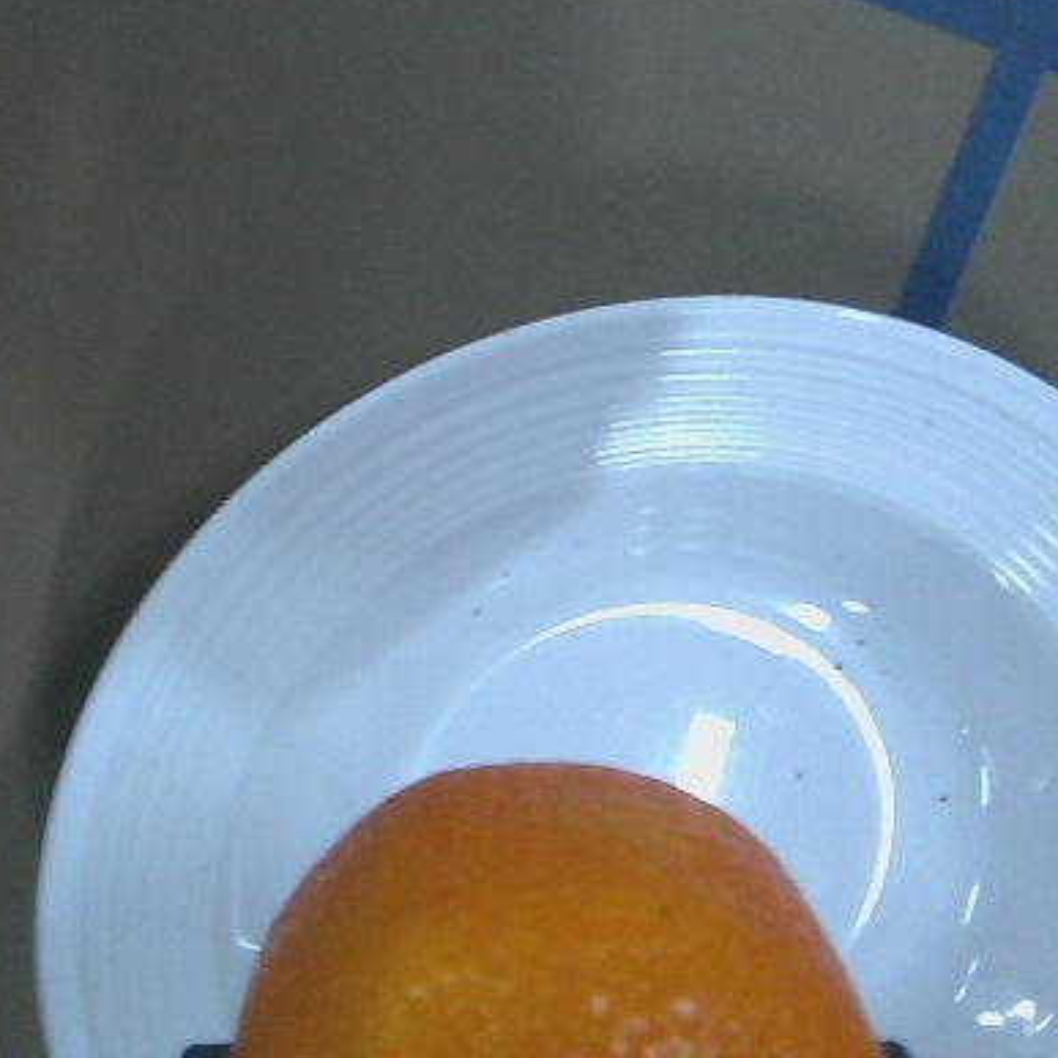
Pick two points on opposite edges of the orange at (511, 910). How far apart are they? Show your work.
True size ≈ 6.3 cm
Edges: (282, 910), (810, 910)
Apparent size = 810 − 282 = 528 px
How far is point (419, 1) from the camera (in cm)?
22.4
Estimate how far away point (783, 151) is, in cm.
23.2
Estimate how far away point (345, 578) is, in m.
0.207
